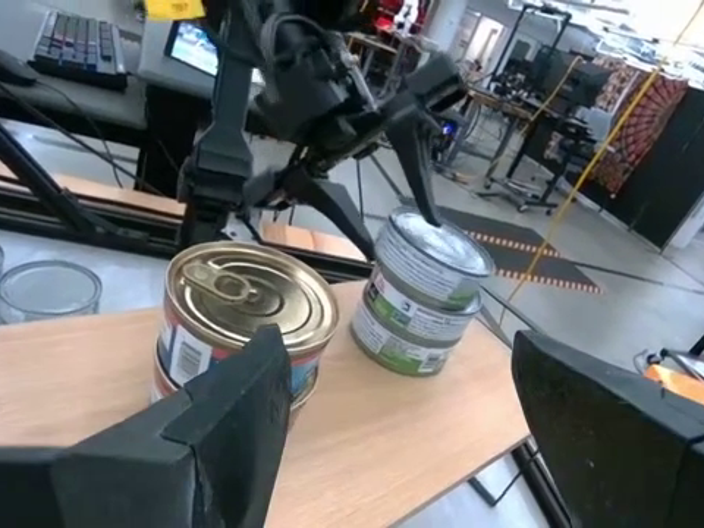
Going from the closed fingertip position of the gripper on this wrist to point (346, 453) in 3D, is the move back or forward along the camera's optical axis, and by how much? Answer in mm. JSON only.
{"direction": "forward", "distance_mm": 168}

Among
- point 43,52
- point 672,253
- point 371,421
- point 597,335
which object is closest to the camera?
point 371,421

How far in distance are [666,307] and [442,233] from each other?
4.166 m

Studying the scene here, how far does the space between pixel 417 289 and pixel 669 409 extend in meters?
0.261

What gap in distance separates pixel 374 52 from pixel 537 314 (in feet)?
10.734

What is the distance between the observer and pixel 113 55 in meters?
1.058

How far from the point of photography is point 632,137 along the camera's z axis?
523.9cm

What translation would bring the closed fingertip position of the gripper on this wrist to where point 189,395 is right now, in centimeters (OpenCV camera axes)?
(-3.8, 0.0, -3.8)

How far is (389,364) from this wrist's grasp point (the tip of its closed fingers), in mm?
252

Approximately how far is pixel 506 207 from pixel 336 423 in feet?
14.675

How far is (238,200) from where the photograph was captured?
0.599 metres

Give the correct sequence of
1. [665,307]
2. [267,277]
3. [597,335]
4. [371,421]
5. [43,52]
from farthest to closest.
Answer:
1. [665,307]
2. [597,335]
3. [43,52]
4. [371,421]
5. [267,277]

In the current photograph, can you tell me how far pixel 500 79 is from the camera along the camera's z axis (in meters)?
4.630

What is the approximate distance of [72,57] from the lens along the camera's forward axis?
37.22 inches

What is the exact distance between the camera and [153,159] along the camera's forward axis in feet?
2.990

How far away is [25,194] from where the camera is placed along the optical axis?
0.620 m

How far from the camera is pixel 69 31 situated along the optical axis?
1.120m

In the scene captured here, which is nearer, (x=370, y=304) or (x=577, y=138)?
(x=370, y=304)

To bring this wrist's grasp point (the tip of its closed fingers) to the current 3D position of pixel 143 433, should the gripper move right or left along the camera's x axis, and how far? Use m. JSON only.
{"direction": "left", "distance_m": 0.041}

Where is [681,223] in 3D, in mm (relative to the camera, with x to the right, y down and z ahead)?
(3509, -429, 4875)

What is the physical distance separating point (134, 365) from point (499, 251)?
3304mm

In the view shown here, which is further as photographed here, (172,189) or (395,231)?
(172,189)

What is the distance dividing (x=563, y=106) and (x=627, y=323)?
2233mm

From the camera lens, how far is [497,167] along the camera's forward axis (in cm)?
506.7

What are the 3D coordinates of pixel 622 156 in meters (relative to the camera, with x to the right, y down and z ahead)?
(3.131, -1.245, 5.331)

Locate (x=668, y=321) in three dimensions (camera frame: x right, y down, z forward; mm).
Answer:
(2363, 433, 3419)

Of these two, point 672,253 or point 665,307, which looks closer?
point 665,307
